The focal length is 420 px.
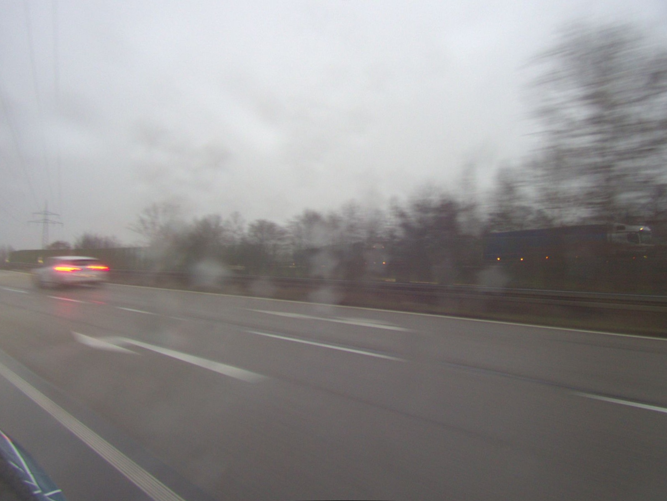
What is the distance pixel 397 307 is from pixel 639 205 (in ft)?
29.7

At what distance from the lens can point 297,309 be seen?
1121 centimetres

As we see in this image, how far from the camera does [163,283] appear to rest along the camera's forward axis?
20663 millimetres

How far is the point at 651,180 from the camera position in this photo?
1126 cm

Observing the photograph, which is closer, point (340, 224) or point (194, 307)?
point (194, 307)

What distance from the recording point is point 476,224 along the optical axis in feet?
85.1

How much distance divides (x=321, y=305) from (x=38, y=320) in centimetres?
688

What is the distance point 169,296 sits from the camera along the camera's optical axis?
1564cm

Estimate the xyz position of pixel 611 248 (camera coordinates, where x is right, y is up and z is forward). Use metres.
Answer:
(8.39, 0.07, 12.25)

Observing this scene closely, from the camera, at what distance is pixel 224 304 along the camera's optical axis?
42.4 feet

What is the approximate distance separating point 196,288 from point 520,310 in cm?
1357

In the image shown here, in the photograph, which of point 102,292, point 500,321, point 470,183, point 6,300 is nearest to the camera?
point 500,321

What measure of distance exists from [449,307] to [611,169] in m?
7.19

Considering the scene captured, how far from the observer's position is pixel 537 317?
915 cm

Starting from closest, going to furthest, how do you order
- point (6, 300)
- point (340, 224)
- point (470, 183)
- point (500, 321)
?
1. point (500, 321)
2. point (6, 300)
3. point (470, 183)
4. point (340, 224)

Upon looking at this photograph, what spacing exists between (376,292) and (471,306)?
269 cm

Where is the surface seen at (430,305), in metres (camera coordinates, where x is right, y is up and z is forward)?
(2.65, -1.46, 11.26)

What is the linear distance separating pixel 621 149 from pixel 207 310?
13170 mm

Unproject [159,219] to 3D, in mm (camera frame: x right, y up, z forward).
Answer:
(-23607, 4039, 57308)

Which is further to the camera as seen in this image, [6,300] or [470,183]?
[470,183]

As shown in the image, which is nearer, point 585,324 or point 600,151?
point 585,324

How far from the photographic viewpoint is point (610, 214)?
12.5 metres

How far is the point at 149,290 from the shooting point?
1873 centimetres
